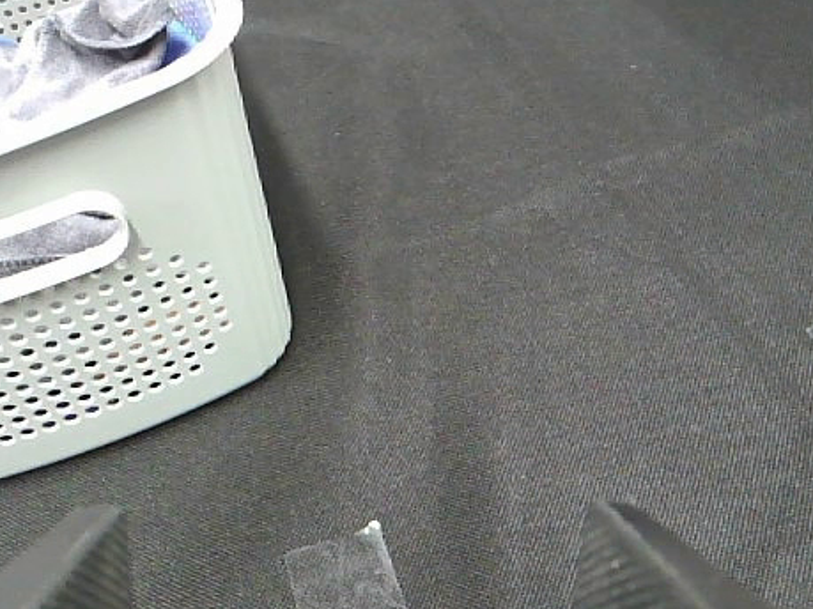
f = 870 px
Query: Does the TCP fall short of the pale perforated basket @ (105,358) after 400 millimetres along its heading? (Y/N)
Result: N
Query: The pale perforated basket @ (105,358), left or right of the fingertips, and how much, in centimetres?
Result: It's 10.6 centimetres to the left.
